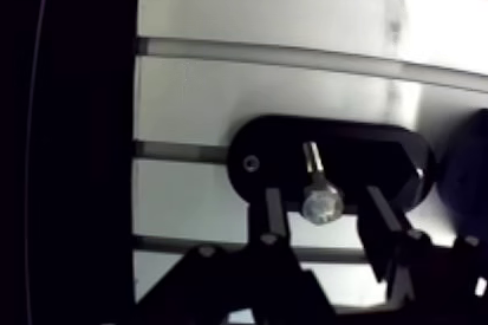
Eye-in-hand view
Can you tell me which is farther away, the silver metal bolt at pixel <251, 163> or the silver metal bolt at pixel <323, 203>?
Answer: the silver metal bolt at pixel <251, 163>
